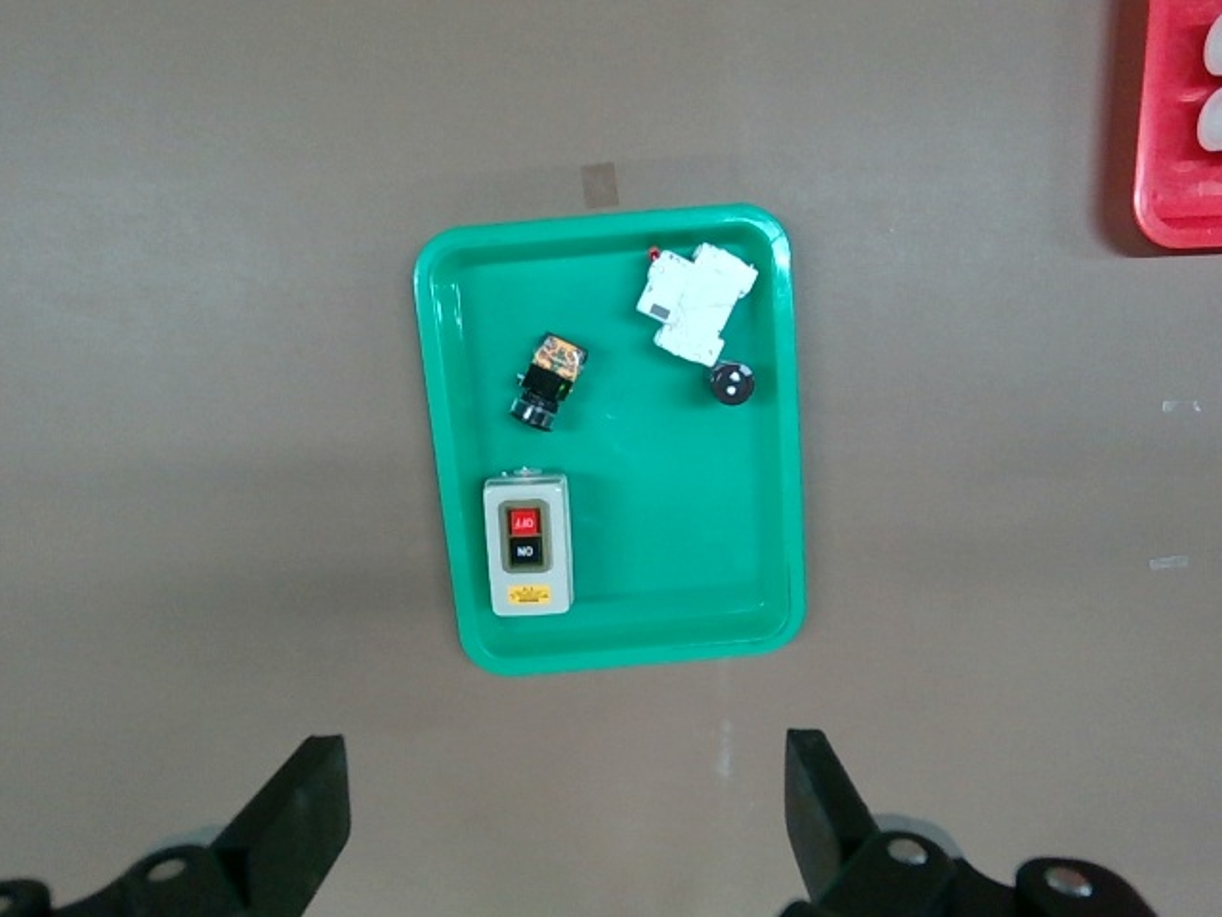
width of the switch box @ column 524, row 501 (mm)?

Close to 57 mm.

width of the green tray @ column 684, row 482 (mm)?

Close to 262 mm.

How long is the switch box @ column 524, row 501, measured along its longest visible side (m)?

Roughly 0.102 m at its longest.

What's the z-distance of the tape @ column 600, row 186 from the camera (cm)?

It's roughly 52.6 cm from the lens.

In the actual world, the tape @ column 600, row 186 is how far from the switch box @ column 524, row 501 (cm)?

Somewhere around 23.0 cm.

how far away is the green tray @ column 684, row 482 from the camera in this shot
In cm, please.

Depth: 56.7 cm.

